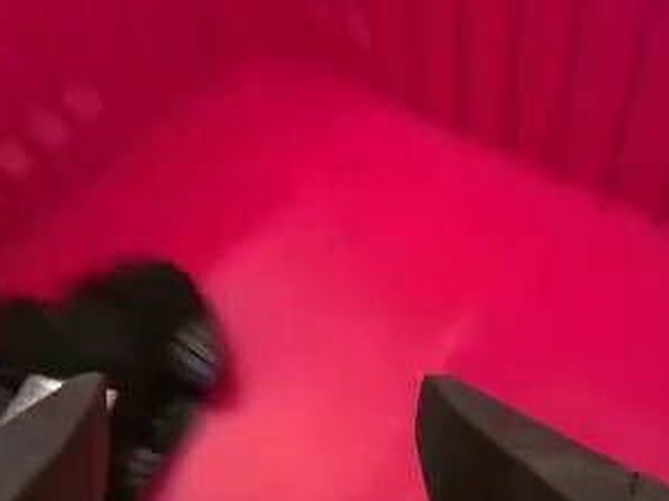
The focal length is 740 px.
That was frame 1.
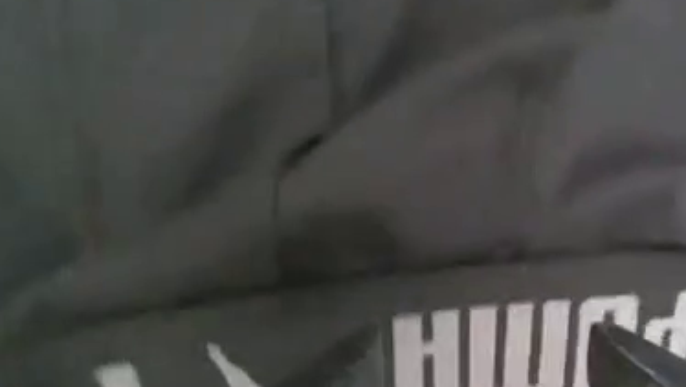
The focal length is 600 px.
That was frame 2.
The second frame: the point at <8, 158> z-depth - 128 millimetres
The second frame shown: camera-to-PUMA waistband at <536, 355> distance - 136 millimetres
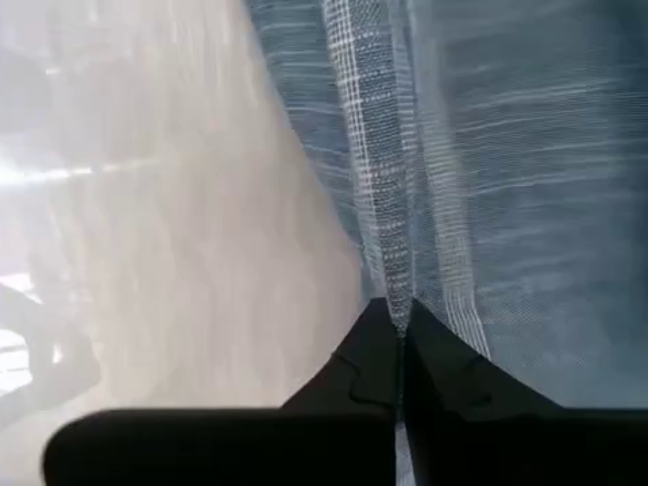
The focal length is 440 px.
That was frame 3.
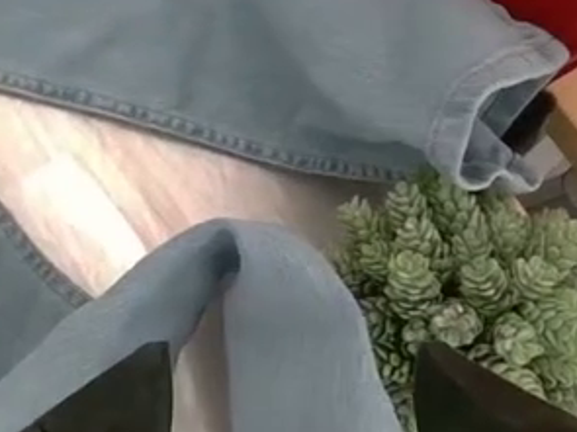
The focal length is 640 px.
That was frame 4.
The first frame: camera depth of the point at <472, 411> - 94 millimetres
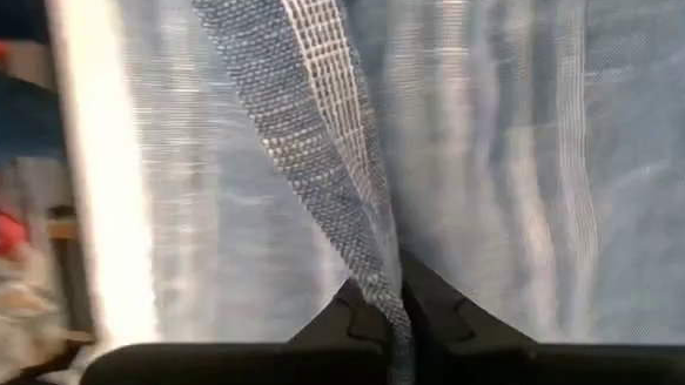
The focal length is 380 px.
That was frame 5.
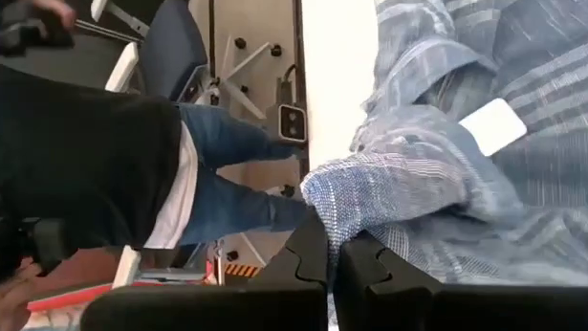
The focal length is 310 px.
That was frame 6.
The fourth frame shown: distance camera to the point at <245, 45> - 417 millimetres
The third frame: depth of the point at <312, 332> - 175 millimetres
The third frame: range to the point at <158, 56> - 156 millimetres
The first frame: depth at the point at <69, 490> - 77 millimetres
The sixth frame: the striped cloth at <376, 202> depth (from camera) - 94 millimetres
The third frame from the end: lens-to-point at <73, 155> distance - 368 millimetres
